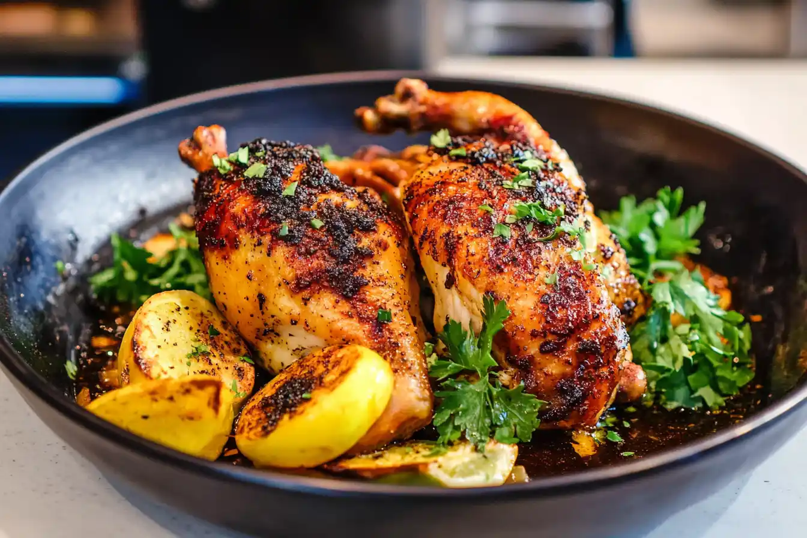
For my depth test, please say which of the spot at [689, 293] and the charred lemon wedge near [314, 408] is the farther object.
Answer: the spot at [689, 293]
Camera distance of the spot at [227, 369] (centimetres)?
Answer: 46.1 centimetres
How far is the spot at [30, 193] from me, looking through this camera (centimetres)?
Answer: 53.7 centimetres
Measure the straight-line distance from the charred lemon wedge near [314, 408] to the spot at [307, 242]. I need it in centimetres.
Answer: 8.3 centimetres
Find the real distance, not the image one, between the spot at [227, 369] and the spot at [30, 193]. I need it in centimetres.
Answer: 15.0 centimetres
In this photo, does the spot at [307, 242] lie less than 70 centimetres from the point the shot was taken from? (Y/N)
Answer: Y
